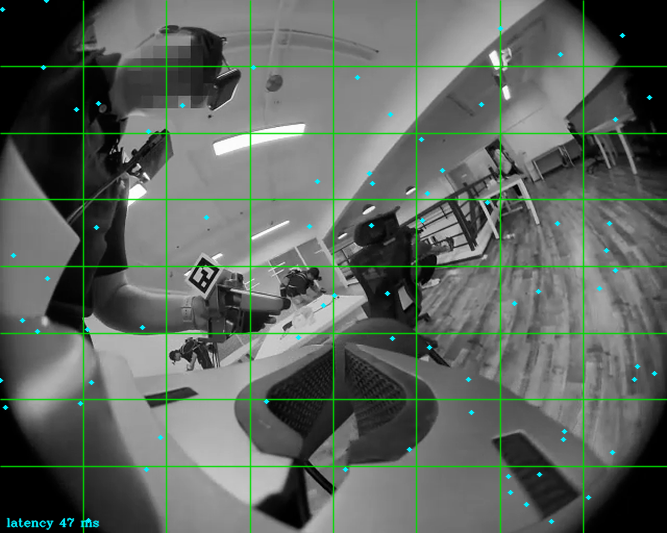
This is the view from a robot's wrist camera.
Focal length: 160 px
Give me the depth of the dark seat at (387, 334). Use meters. 0.39 metres
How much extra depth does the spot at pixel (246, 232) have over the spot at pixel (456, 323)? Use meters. 3.56 metres
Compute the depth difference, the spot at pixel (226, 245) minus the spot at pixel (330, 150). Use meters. 1.27 metres
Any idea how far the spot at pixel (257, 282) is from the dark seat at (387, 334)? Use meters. 5.07 metres
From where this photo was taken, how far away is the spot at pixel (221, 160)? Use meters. 2.09 metres
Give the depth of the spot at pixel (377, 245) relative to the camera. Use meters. 0.89 metres
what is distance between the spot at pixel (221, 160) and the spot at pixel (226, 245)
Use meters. 3.05 metres
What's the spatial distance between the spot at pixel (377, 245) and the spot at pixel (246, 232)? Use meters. 5.05 metres
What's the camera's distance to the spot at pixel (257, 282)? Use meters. 4.69 metres
